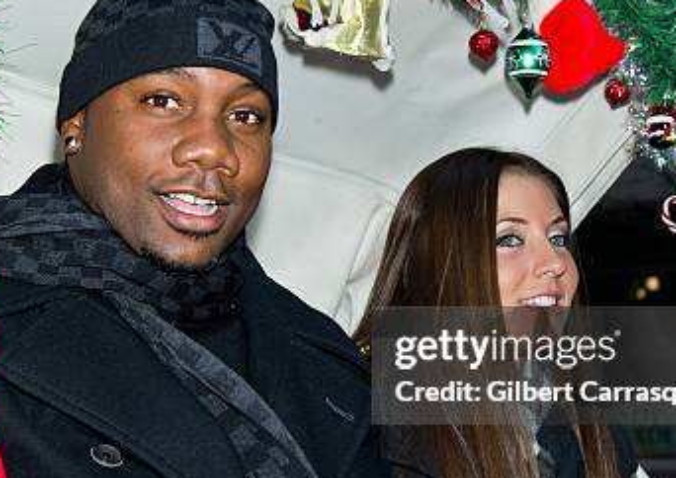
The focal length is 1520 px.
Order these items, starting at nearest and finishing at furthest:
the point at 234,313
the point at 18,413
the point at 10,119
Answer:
the point at 18,413 → the point at 234,313 → the point at 10,119

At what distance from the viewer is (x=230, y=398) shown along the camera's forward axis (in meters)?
2.10

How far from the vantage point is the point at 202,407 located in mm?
2096

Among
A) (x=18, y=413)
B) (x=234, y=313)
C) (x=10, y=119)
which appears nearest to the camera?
(x=18, y=413)

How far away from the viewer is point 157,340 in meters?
2.11

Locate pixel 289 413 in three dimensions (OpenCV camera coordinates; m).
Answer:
(-0.07, 0.26, 2.28)

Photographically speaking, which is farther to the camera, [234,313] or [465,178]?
[465,178]

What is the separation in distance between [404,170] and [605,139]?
0.47 m

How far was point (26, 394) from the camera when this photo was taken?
1955mm

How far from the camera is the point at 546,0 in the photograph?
292 cm

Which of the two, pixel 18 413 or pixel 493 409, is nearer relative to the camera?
pixel 18 413

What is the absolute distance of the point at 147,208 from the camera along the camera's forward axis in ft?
6.92

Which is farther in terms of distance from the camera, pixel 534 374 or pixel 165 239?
pixel 534 374

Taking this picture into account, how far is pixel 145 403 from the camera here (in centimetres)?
203

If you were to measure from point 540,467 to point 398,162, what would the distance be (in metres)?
0.82

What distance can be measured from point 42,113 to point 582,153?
1.19 meters

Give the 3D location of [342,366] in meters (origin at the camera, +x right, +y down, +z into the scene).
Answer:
(0.01, 0.21, 2.54)

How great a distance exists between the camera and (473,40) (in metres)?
2.90

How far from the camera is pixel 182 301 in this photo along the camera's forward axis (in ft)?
7.14

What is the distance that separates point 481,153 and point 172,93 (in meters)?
1.12

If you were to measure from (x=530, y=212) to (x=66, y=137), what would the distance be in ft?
3.63

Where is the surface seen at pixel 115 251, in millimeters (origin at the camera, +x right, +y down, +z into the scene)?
(-310, 18, 2118)

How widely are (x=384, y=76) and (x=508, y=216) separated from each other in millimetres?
391
